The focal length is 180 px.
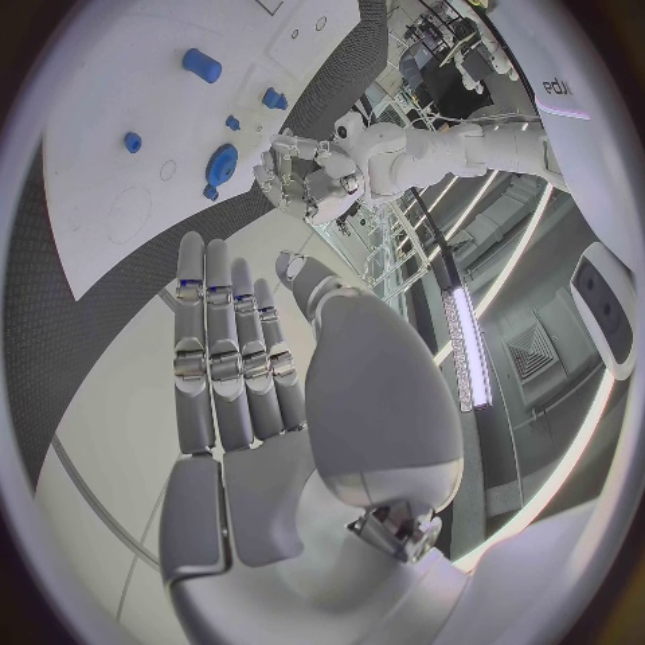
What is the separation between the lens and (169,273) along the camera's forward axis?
0.955ft

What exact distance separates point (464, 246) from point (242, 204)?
289.2 cm

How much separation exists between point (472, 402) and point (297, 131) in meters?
0.76

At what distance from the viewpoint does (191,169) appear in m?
0.18

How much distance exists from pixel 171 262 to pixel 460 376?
77.9 cm

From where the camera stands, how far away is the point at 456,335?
49.1cm

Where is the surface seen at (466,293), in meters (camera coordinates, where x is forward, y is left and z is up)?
(0.494, -0.521, 0.078)

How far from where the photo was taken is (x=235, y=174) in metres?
0.28

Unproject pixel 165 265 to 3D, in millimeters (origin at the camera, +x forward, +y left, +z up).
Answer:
(263, 283, 85)

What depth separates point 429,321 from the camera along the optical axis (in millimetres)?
1843

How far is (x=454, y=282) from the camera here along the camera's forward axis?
536mm

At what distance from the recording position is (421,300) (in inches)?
78.29

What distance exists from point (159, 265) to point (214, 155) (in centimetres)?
18.0

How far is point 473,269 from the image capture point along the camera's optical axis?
1.78 m

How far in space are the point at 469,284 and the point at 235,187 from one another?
8.346 feet

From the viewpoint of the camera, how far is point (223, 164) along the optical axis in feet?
0.69

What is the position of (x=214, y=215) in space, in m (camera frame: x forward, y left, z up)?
(0.324, 0.218, 0.181)
